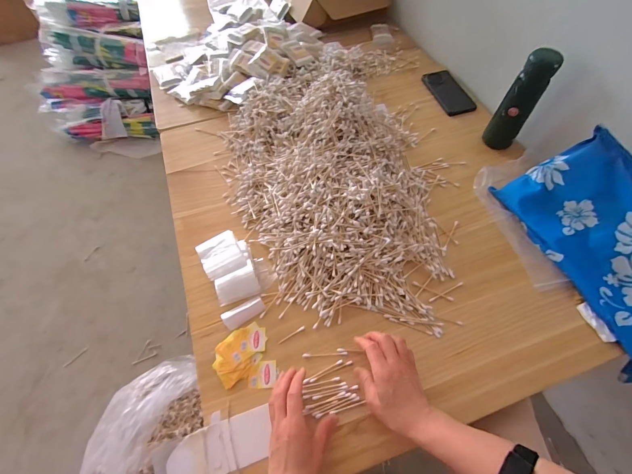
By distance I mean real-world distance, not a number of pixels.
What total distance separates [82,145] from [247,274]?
1.385m

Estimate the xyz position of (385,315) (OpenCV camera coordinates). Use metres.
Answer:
(0.110, 0.124, 0.486)

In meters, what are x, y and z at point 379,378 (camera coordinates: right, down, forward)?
(0.080, 0.179, 0.386)

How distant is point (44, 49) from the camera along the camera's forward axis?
135.9cm

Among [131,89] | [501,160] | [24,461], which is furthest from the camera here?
[131,89]

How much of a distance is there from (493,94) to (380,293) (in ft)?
1.798

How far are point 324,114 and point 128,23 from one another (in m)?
1.233

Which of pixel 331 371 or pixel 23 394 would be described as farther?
pixel 23 394

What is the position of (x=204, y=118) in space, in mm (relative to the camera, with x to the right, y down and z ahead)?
(-268, -286, 735)

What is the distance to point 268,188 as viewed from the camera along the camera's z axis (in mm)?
583

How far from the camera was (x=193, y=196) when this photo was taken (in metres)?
0.614

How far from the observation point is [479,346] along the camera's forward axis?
1.507 ft

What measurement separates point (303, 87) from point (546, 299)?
0.630m

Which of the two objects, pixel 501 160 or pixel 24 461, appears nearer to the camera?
pixel 501 160

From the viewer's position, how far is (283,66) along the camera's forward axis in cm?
73.1

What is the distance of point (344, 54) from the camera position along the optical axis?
29.55 inches

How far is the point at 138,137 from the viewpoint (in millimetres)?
1364

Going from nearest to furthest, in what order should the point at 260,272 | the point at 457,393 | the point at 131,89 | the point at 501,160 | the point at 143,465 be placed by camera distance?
the point at 457,393 → the point at 260,272 → the point at 501,160 → the point at 143,465 → the point at 131,89

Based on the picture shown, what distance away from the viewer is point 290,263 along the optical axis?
0.519m

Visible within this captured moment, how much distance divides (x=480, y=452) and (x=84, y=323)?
3.717ft

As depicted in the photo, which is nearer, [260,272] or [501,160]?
[260,272]

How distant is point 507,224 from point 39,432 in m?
1.296

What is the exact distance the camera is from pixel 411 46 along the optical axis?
0.823 meters
